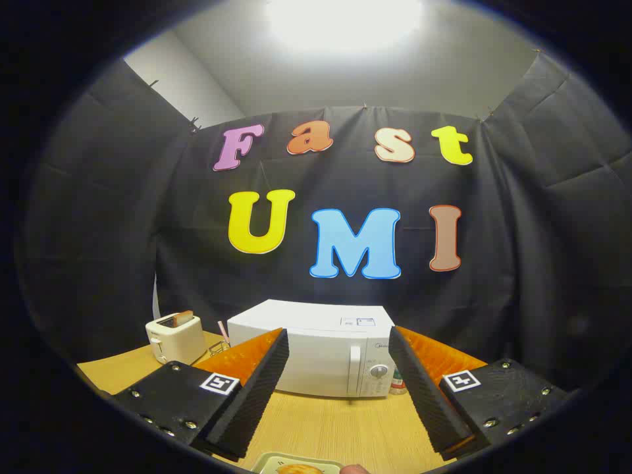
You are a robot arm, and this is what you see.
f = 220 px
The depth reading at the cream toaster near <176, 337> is 18.2 inches.
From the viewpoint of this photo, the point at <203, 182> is 40.1 inches away.
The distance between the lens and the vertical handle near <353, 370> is 14.3 inches.
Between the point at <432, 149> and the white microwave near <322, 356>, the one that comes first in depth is the white microwave near <322, 356>.
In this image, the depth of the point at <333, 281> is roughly 31.1 inches.
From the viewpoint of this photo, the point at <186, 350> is 19.5 inches away.
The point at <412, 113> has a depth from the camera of 34.8 inches.
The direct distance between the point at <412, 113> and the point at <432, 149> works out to 12.1 inches.
